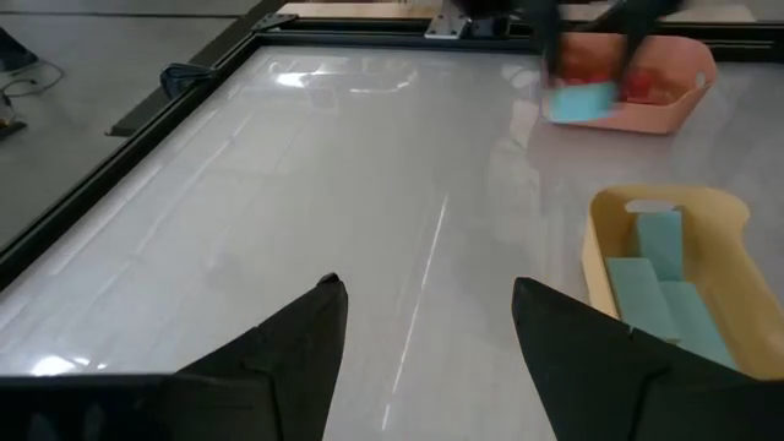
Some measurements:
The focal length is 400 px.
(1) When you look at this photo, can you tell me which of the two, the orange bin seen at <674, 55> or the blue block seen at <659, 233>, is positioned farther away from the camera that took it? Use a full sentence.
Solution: Of the orange bin seen at <674, 55> and the blue block seen at <659, 233>, the one farther from the camera is the orange bin.
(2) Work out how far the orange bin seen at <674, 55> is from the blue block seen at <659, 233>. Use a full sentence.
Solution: The orange bin seen at <674, 55> and the blue block seen at <659, 233> sit about 0.253 m from each other.
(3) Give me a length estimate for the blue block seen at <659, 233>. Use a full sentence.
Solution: The estimated length of the blue block seen at <659, 233> is 0.047 m.
